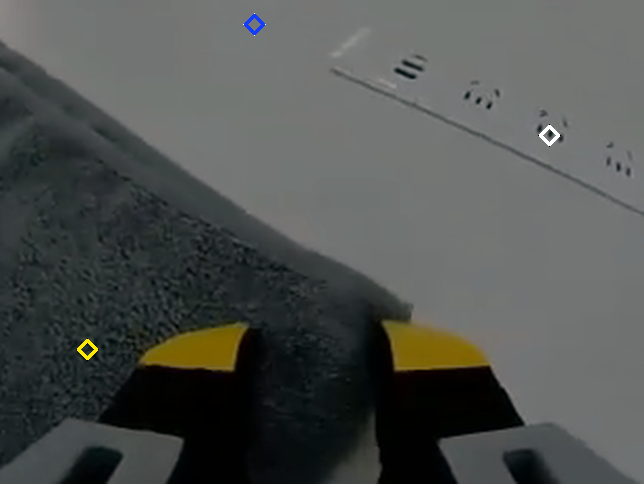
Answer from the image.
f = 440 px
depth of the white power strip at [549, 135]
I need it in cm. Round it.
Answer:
~20cm
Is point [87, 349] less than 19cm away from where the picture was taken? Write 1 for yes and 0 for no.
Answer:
1
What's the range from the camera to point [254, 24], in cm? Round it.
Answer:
~25cm
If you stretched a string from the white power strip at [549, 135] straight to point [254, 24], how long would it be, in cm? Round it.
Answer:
~19cm
